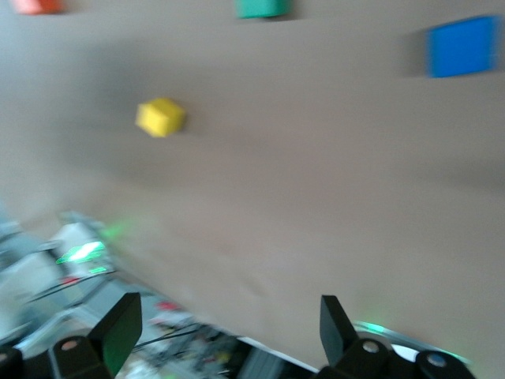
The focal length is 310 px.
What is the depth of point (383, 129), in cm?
42.5
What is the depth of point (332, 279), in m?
0.62
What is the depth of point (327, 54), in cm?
41.1
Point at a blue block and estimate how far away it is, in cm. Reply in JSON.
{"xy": [463, 46], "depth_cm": 30.4}
